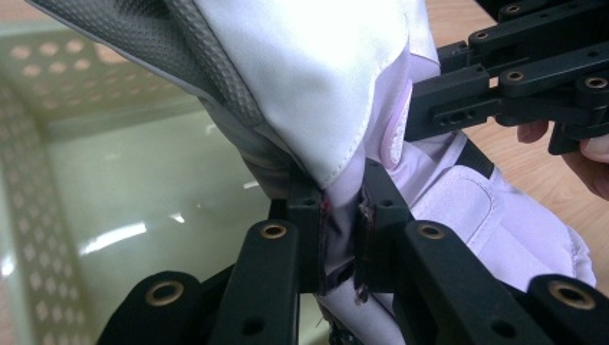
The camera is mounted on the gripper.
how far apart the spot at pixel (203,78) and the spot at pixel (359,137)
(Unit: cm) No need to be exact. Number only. 4
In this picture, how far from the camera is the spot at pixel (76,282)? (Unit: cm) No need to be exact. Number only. 23
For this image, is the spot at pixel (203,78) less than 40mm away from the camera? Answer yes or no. no
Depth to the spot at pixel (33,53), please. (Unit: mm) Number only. 208
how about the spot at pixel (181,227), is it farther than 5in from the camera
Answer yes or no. yes
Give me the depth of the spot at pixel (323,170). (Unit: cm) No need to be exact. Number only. 8
